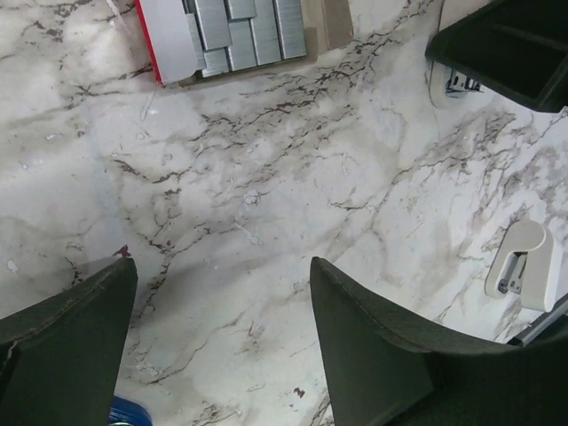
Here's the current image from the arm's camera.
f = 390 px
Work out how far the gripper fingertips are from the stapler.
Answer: ~273mm
